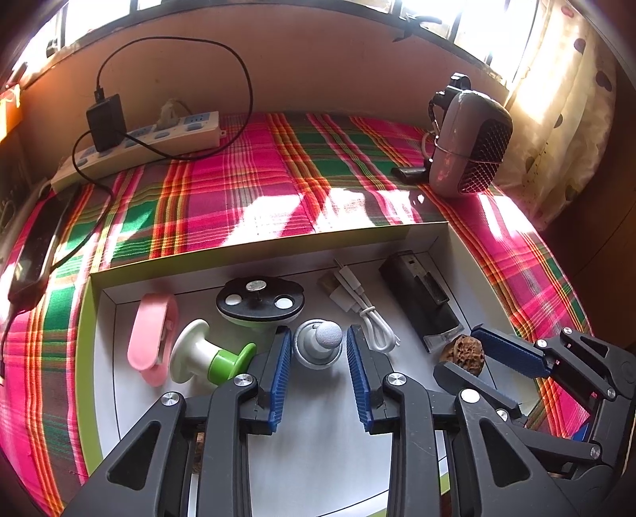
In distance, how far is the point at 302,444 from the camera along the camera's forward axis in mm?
99

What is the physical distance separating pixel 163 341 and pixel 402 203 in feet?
0.74

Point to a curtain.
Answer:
(557, 131)

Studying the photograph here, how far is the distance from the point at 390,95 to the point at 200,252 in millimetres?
443

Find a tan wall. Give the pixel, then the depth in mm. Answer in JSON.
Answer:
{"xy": [318, 68], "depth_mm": 291}

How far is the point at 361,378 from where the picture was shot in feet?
0.27

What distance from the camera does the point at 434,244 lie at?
178mm

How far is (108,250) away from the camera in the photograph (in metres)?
0.14

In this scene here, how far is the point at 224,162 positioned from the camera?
22.7 cm

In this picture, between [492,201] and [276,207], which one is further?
[492,201]

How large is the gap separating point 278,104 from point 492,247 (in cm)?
37.0

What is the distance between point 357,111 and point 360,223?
0.31 metres

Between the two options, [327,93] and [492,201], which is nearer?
[492,201]

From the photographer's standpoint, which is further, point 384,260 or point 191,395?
point 384,260

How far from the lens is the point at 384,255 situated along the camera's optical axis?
169 millimetres

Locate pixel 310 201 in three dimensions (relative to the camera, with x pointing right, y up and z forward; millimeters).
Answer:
(-6, 59, 204)

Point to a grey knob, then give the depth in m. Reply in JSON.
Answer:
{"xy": [318, 345], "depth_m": 0.108}

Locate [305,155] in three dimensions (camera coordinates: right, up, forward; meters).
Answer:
(-0.014, 0.130, 0.256)

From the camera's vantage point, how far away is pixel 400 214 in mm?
215

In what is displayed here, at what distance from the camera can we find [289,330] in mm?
115
